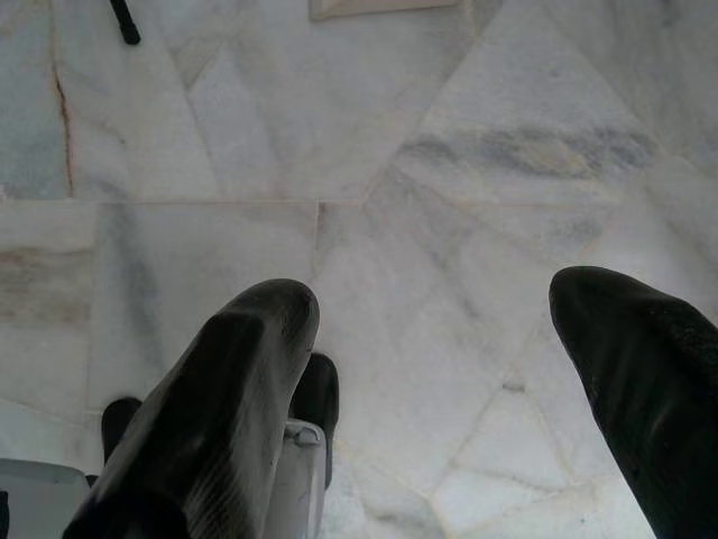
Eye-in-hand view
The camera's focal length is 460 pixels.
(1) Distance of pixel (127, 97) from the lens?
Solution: 28 in.
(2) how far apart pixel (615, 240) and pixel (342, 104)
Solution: 18 in.
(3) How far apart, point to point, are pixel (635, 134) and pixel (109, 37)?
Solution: 33 in.
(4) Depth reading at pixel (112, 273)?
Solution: 27 in.
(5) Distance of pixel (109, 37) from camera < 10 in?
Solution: No.
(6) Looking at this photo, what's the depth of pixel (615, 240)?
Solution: 27 in.
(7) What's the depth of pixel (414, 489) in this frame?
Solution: 26 in.
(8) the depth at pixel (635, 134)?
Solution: 28 in.
